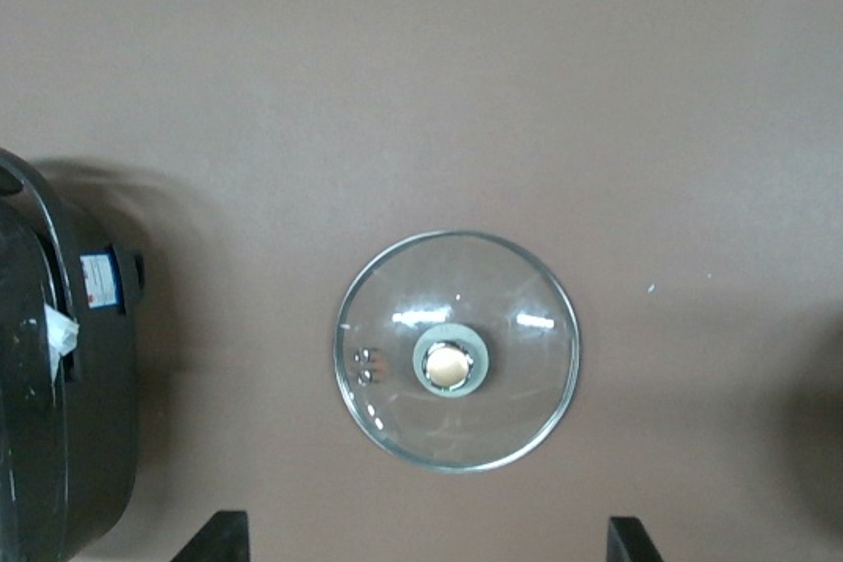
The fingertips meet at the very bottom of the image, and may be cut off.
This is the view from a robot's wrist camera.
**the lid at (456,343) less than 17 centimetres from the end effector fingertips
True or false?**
False

